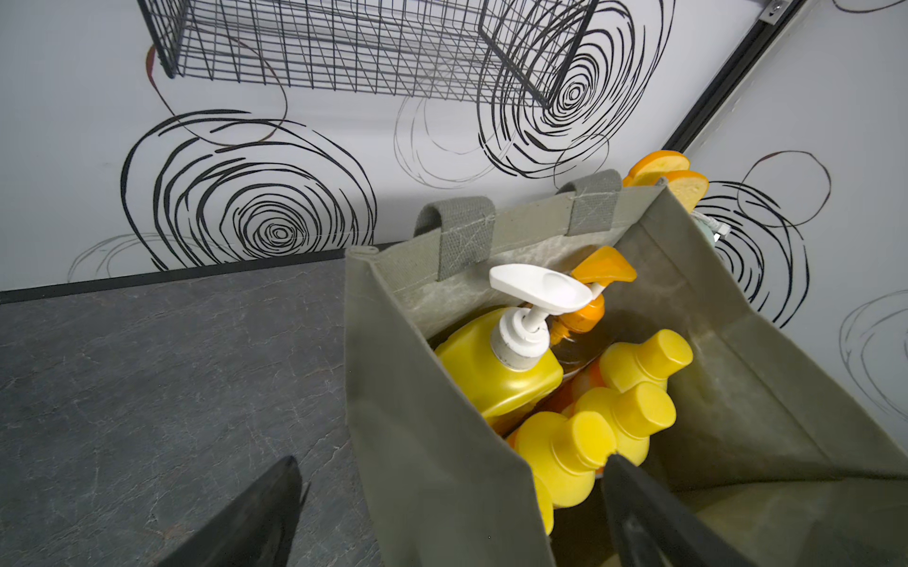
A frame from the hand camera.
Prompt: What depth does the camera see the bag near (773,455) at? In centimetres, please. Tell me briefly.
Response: That's 19.7 cm.

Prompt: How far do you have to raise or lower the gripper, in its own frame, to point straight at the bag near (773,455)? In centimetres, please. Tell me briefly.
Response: It's 8.9 cm down.

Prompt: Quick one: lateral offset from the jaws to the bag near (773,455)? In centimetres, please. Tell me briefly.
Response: About 20.1 cm right.

